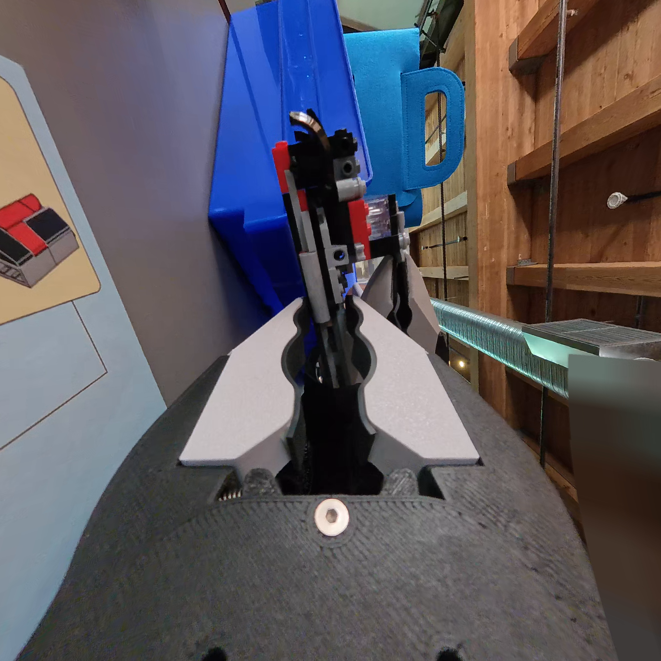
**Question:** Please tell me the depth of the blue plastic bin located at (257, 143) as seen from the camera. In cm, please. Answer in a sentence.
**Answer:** From where the picture was taken, the blue plastic bin located at (257, 143) is about 18.9 cm away.

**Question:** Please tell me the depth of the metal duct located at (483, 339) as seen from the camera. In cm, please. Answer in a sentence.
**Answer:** From where the picture was taken, the metal duct located at (483, 339) is about 321.1 cm away.

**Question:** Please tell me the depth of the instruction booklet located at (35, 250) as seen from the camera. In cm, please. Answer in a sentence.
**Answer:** From where the picture was taken, the instruction booklet located at (35, 250) is about 7.0 cm away.

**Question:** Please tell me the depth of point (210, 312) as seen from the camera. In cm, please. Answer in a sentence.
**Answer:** From where the picture was taken, point (210, 312) is about 16.3 cm away.

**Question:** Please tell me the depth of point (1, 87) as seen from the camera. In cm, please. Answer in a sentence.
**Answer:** From where the picture was taken, point (1, 87) is about 6.6 cm away.

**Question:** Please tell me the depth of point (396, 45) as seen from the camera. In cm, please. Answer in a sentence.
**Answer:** From where the picture was taken, point (396, 45) is about 46.6 cm away.

